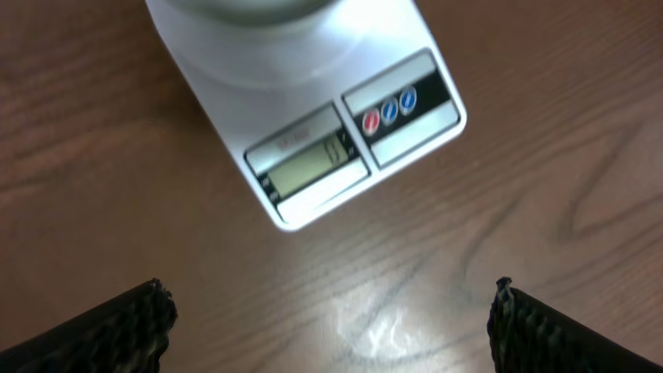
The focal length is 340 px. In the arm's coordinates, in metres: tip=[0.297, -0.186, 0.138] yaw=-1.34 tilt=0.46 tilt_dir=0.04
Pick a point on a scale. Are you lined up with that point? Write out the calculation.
Scale: at (323, 86)
Going straight down, the gripper lands at: (313, 232)
Offset right in the picture ≈ 0.005 m
Offset up in the picture ≈ 0.096 m
Picture right, in the arm's axes = (cos(yaw), sin(yaw)) = (cos(-1.34), sin(-1.34)) = (0.229, -0.973)
Picture up, in the arm's axes = (-sin(yaw), cos(yaw)) = (0.973, 0.229)
Move = offset right × picture right + offset up × picture up = 0.005 × (0.229, -0.973) + 0.096 × (0.973, 0.229) = (0.095, 0.017) m
Goal = tip + move = (0.297, -0.186) + (0.095, 0.017) = (0.392, -0.169) m
Length of the move = √(0.095² + 0.017²) = 0.097 m
Lined up (within 0.02 m)? 0.097 ≥ 0.02, so no
